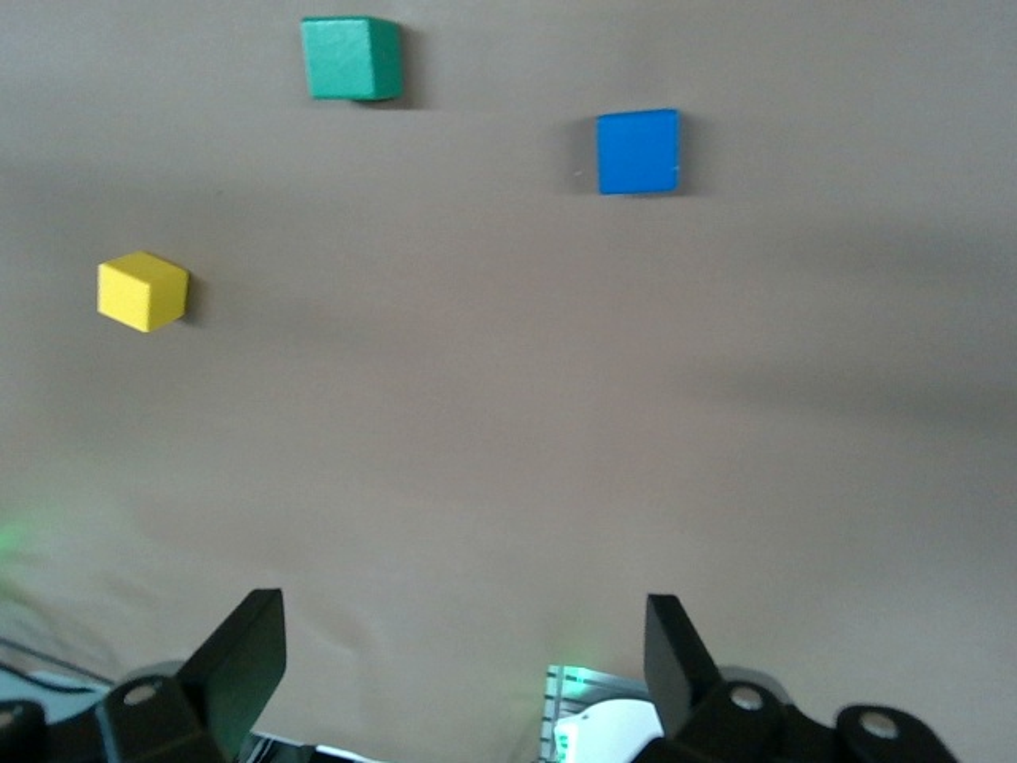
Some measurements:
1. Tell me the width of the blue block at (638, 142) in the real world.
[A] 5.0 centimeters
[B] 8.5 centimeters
[A] 5.0 centimeters
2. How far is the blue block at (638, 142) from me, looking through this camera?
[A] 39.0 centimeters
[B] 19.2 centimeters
[A] 39.0 centimeters
